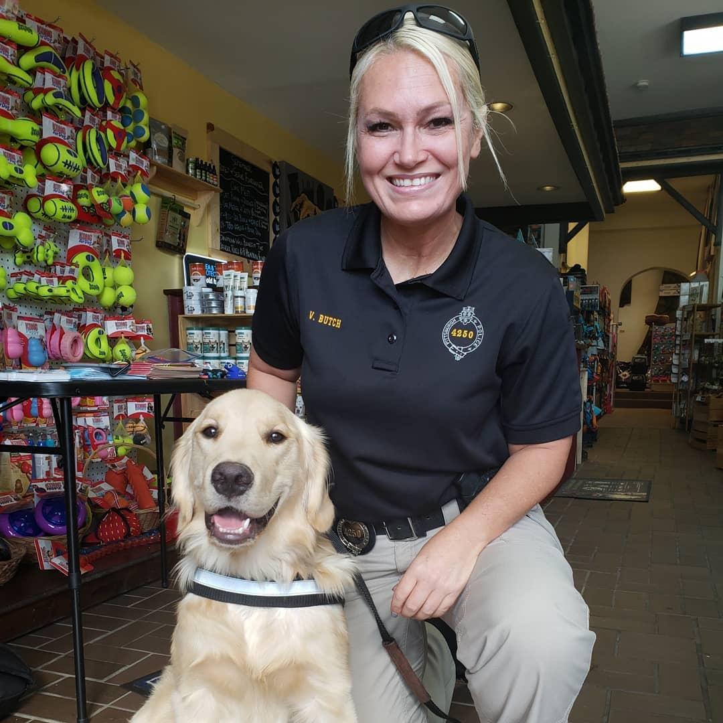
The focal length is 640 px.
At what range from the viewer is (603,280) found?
18.5 metres

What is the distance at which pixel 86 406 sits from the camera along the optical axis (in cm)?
379

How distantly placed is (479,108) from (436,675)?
62.4 inches

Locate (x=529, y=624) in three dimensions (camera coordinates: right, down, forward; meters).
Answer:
(0.33, 0.51, 1.24)

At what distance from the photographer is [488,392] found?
155cm

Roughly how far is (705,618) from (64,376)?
300 centimetres

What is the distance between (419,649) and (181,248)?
11.8 ft

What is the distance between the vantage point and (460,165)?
154 centimetres

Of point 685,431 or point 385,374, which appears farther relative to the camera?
point 685,431

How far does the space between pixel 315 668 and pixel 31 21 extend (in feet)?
11.1

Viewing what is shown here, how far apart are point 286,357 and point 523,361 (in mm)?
670

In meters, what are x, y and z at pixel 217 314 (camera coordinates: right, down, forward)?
(-0.99, -0.33, 4.39)

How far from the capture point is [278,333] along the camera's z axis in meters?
1.79

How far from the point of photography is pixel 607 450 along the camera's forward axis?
8445 mm

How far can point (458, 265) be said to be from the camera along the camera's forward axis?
1577 mm

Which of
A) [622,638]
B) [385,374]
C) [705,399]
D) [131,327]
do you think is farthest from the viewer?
[705,399]

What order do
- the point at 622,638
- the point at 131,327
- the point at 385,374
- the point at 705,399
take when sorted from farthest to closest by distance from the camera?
1. the point at 705,399
2. the point at 131,327
3. the point at 622,638
4. the point at 385,374

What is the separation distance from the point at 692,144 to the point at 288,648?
771 centimetres

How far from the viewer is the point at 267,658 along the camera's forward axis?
131 cm

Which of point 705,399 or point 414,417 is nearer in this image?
point 414,417

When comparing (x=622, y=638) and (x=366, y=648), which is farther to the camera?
(x=622, y=638)

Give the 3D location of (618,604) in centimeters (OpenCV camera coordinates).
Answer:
(128, 121, 318)

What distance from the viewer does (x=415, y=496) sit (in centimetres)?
156
